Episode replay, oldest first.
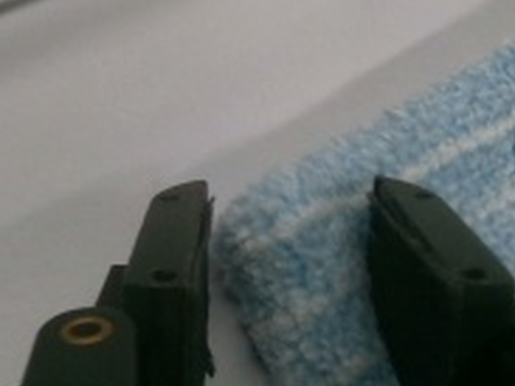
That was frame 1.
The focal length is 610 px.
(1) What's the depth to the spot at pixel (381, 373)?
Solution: 88 mm
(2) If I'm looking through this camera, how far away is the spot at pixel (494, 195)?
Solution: 104 mm
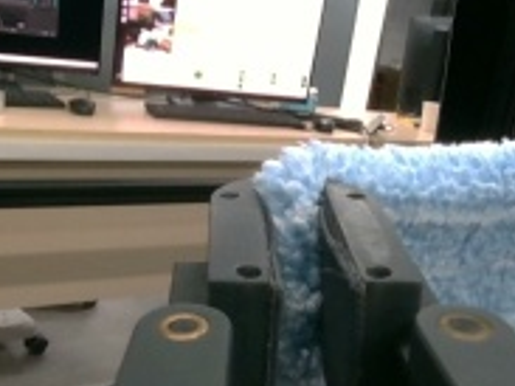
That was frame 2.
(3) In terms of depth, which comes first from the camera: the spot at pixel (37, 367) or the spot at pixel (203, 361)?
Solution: the spot at pixel (203, 361)
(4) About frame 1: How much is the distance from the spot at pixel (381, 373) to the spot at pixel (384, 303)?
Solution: 10 mm
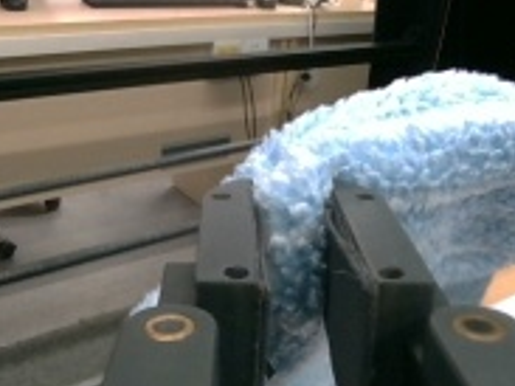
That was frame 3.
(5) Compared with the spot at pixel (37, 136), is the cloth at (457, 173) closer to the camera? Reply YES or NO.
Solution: YES
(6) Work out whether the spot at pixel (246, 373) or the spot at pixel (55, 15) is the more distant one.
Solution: the spot at pixel (55, 15)
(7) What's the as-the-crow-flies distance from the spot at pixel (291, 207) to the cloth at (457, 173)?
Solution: 37 mm
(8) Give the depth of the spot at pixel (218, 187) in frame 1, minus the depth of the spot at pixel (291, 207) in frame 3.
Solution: 25 mm
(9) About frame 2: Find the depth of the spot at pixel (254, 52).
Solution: 1801 mm
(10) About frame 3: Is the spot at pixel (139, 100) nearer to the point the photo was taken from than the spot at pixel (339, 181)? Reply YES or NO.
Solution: NO
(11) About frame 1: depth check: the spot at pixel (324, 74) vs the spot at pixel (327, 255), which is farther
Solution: the spot at pixel (324, 74)
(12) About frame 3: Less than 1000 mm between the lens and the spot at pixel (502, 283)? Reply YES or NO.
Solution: YES
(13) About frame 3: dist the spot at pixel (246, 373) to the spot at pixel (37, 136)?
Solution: 1400 mm
